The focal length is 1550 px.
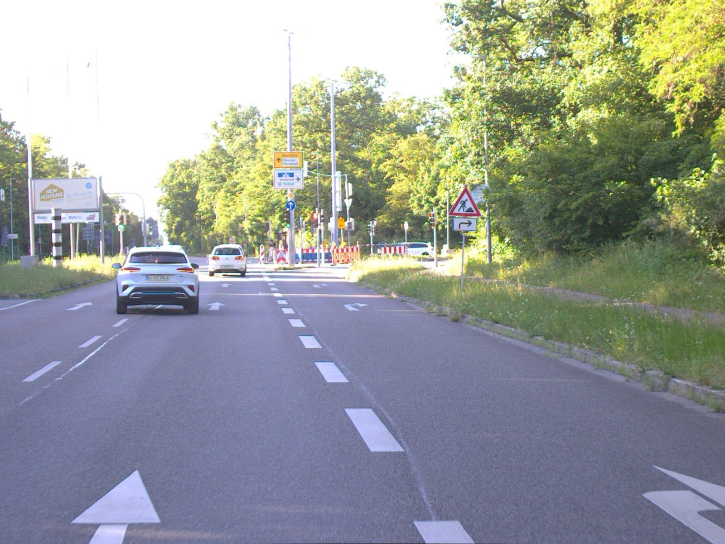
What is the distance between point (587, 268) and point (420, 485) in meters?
40.6

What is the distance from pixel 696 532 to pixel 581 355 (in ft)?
43.6

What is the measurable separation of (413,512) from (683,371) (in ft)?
27.5

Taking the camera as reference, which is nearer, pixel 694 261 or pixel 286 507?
pixel 286 507

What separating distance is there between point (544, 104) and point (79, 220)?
2488 cm

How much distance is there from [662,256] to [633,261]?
2605 mm

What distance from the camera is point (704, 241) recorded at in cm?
3613

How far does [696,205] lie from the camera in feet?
115

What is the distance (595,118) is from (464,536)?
48.0 m

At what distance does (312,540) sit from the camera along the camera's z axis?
8.18 m

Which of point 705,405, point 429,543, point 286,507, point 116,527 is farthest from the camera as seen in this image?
point 705,405

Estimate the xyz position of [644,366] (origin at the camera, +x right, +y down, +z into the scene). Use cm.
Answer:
(338, 113, 1863)

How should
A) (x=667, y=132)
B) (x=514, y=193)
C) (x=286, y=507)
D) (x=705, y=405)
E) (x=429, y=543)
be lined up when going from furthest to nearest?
(x=514, y=193) → (x=667, y=132) → (x=705, y=405) → (x=286, y=507) → (x=429, y=543)

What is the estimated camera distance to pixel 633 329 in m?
20.6

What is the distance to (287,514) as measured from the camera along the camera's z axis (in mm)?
8999

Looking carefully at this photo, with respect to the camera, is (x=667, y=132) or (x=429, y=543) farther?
(x=667, y=132)

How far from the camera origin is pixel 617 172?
5033 centimetres

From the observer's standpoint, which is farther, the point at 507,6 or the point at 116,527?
the point at 507,6

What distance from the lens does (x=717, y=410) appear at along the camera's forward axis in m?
15.0

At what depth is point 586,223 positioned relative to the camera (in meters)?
50.4

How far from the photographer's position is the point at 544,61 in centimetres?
6322

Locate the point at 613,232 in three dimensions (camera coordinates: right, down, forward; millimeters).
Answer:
(8266, -1285, 51020)

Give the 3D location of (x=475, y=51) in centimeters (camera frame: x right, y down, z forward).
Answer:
(467, -911, 6449)
